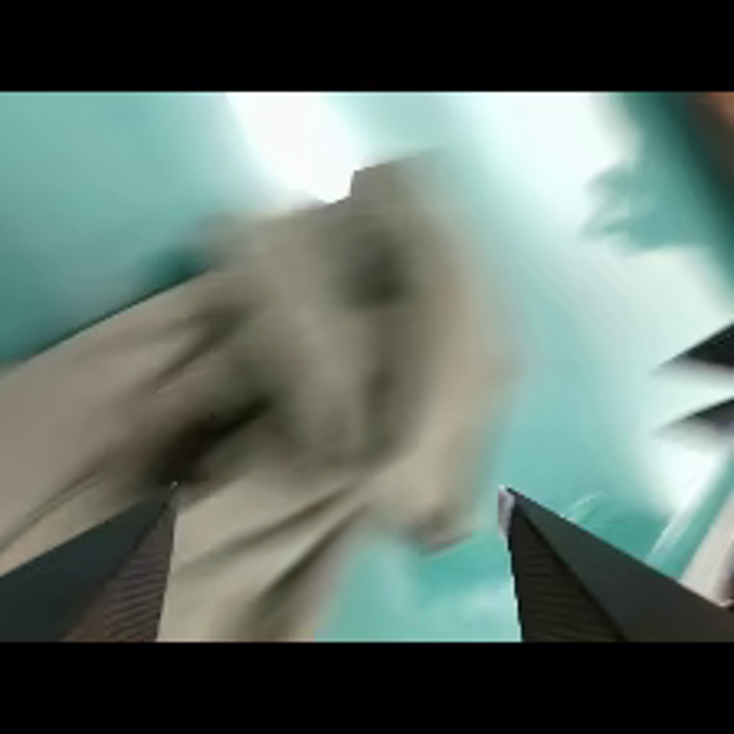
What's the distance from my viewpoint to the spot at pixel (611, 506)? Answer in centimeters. 48.5
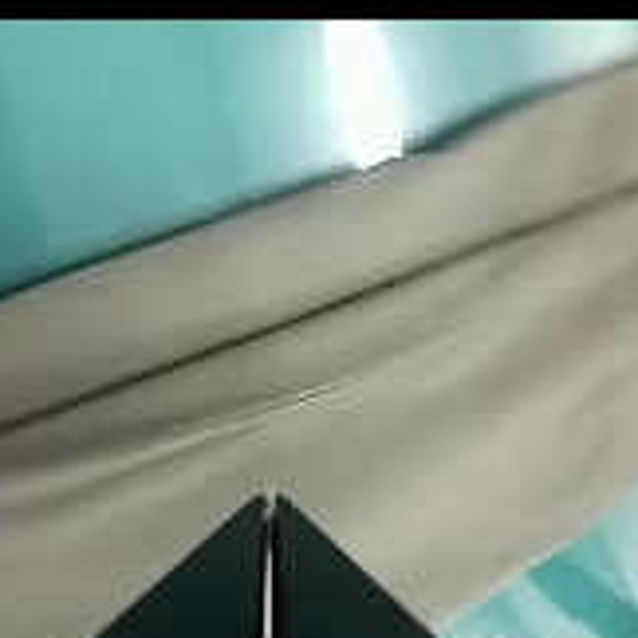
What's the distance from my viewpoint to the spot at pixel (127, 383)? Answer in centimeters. 28.7
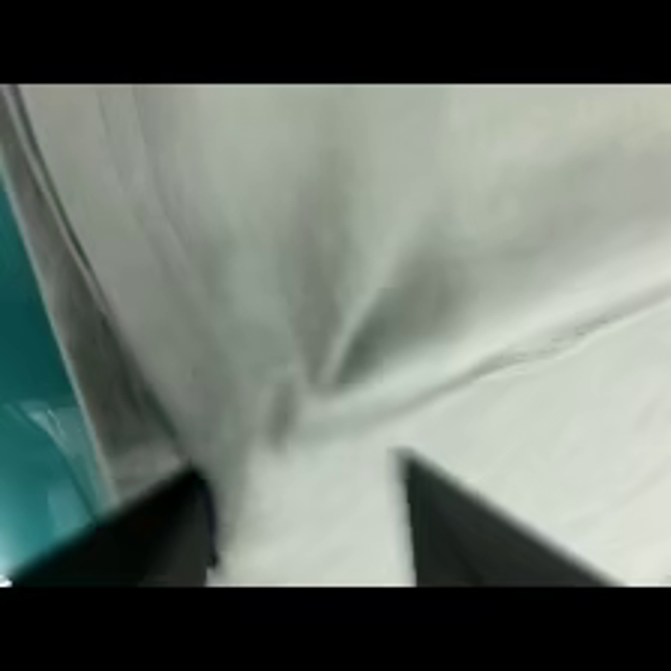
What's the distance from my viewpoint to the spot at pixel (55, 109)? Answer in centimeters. 15.1
